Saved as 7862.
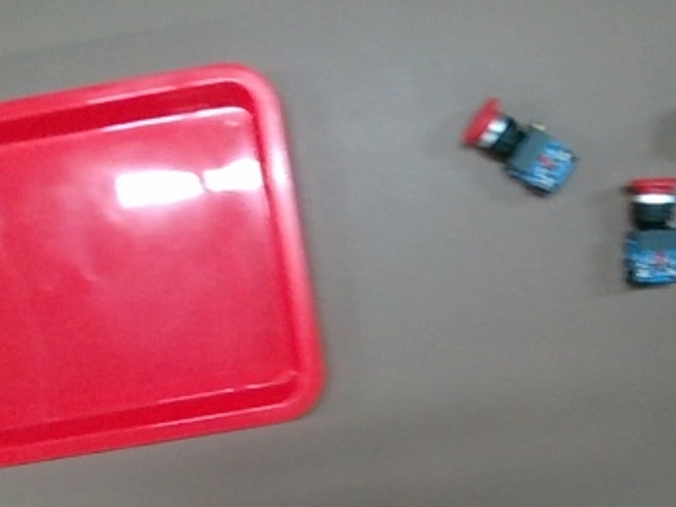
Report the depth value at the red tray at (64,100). The camera sees the red tray at (64,100) at a depth of 0.545m.
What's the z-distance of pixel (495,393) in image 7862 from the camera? Looking through the camera, pixel (495,393) in image 7862 is about 0.575m away.
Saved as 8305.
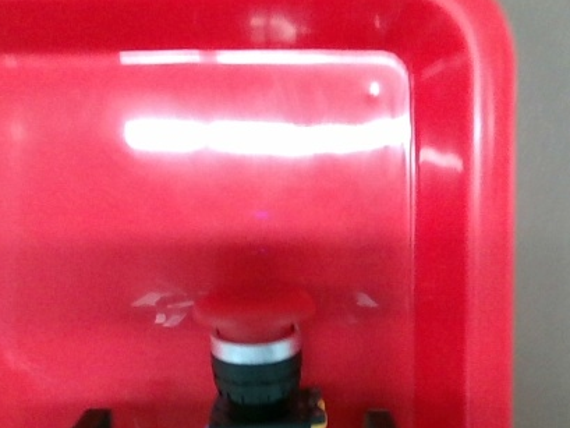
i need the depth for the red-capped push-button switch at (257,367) From where the picture was taken, the red-capped push-button switch at (257,367) is about 0.160m away.
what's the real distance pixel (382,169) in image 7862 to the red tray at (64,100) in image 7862 Pixel (382,169) in image 7862 and the red tray at (64,100) in image 7862 are 0.237m apart.
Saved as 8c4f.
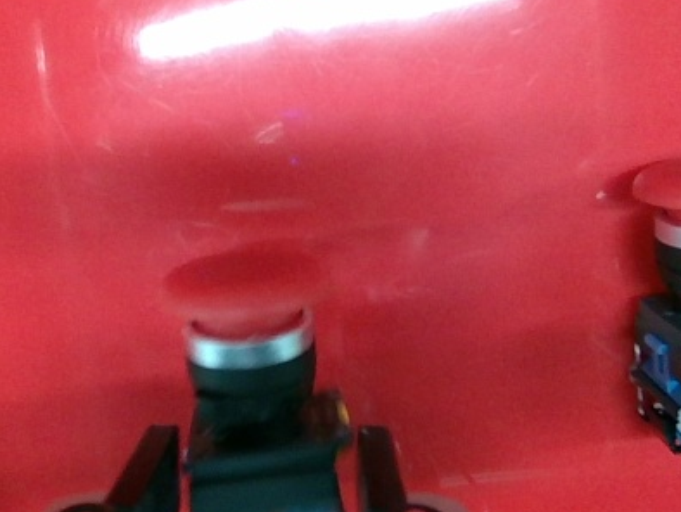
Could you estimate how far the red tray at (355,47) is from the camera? The red tray at (355,47) has a depth from the camera of 0.176m.
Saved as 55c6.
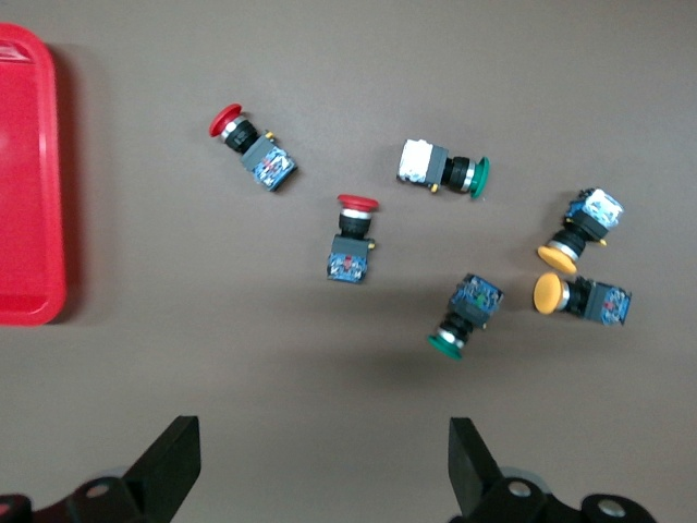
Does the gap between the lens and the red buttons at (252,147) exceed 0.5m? No.
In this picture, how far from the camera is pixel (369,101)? The estimated depth of pixel (369,101) from the camera is 0.390m.
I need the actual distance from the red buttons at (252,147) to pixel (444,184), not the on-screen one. In the real scene, the red buttons at (252,147) and pixel (444,184) are separated by 0.175m, point to point.
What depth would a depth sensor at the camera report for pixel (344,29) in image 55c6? The distance between the lens and pixel (344,29) in image 55c6 is 0.381m.
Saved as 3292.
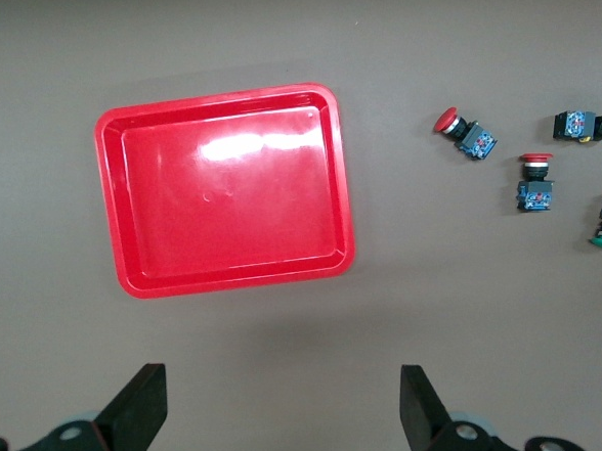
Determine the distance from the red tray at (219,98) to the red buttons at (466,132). The 3D distance between the red tray at (219,98) and the red buttons at (466,132) comes to 0.335m.
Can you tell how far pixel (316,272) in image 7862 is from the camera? The z-distance from the camera to pixel (316,272) in image 7862 is 0.574m.
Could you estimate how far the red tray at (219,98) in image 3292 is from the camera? The distance from the camera to the red tray at (219,98) in image 3292 is 0.528m.
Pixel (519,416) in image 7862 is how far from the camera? Pixel (519,416) in image 7862 sits 0.575m from the camera.
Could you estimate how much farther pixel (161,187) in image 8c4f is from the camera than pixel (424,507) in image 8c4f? With pixel (424,507) in image 8c4f set to zero depth, pixel (161,187) in image 8c4f sits at 0.058m.
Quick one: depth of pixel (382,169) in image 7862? The estimated depth of pixel (382,169) in image 7862 from the camera is 0.576m.
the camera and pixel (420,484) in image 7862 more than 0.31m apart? Yes.
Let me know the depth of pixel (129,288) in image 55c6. Pixel (129,288) in image 55c6 has a depth from the camera of 0.414m.
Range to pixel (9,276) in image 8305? Along the camera's viewing axis, pixel (9,276) in image 8305 is 0.187m out.
